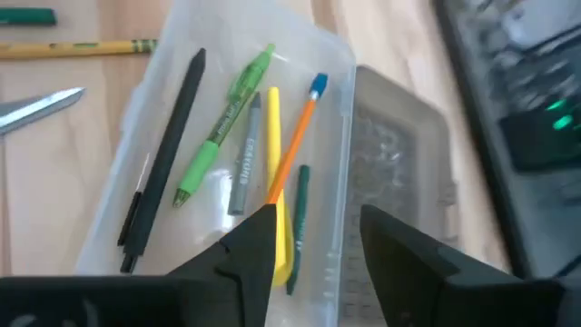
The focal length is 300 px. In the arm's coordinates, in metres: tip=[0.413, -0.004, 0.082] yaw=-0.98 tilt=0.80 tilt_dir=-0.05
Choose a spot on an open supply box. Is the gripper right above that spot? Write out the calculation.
Open supply box: at (211, 189)
Spot straight below the gripper: (229, 226)
Offset right in the picture ≈ -0.014 m
Offset up in the picture ≈ 0.023 m
Picture right, in the arm's axes = (cos(yaw), sin(yaw)) = (cos(-0.98), sin(-0.98)) = (0.557, -0.830)
Picture up, in the arm's axes = (-sin(yaw), cos(yaw)) = (0.830, 0.557)
Move = offset right × picture right + offset up × picture up = -0.014 × (0.557, -0.830) + 0.023 × (0.830, 0.557) = (0.011, 0.024) m
Goal = tip + move = (0.413, -0.004) + (0.011, 0.024) = (0.424, 0.020) m
Length of the move = √(0.011² + 0.024²) = 0.026 m
Lined up (within 0.02 m)? 0.026 ≥ 0.02, so no
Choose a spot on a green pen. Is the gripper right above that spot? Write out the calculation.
Green pen: at (221, 127)
Spot straight below the gripper: (229, 226)
Offset right in the picture ≈ -0.013 m
Offset up in the picture ≈ 0.061 m
Picture right, in the arm's axes = (cos(yaw), sin(yaw)) = (cos(-0.98), sin(-0.98)) = (0.557, -0.830)
Picture up, in the arm's axes = (-sin(yaw), cos(yaw)) = (0.830, 0.557)
Move = offset right × picture right + offset up × picture up = -0.013 × (0.557, -0.830) + 0.061 × (0.830, 0.557) = (0.043, 0.045) m
Goal = tip + move = (0.413, -0.004) + (0.043, 0.045) = (0.456, 0.041) m
Length of the move = √(0.043² + 0.045²) = 0.062 m
Lined up (within 0.02 m)? 0.062 ≥ 0.02, so no
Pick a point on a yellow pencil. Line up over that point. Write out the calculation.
Yellow pencil: at (274, 127)
Spot straight below the gripper: (229, 226)
Offset right in the picture ≈ 0.024 m
Offset up in the picture ≈ 0.068 m
Picture right, in the arm's axes = (cos(yaw), sin(yaw)) = (cos(-0.98), sin(-0.98)) = (0.557, -0.830)
Picture up, in the arm's axes = (-sin(yaw), cos(yaw)) = (0.830, 0.557)
Move = offset right × picture right + offset up × picture up = 0.024 × (0.557, -0.830) + 0.068 × (0.830, 0.557) = (0.070, 0.018) m
Goal = tip + move = (0.413, -0.004) + (0.070, 0.018) = (0.483, 0.014) m
Length of the move = √(0.070² + 0.018²) = 0.072 m
Lined up before moving (within 0.02 m)? 0.072 ≥ 0.02, so no
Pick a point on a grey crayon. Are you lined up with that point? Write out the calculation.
Grey crayon: at (245, 155)
Spot straight below the gripper: (229, 226)
Offset right in the picture ≈ 0.006 m
Offset up in the picture ≈ 0.047 m
Picture right, in the arm's axes = (cos(yaw), sin(yaw)) = (cos(-0.98), sin(-0.98)) = (0.557, -0.830)
Picture up, in the arm's axes = (-sin(yaw), cos(yaw)) = (0.830, 0.557)
Move = offset right × picture right + offset up × picture up = 0.006 × (0.557, -0.830) + 0.047 × (0.830, 0.557) = (0.042, 0.021) m
Goal = tip + move = (0.413, -0.004) + (0.042, 0.021) = (0.455, 0.017) m
Length of the move = √(0.042² + 0.021²) = 0.047 m
Lined up (within 0.02 m)? 0.047 ≥ 0.02, so no
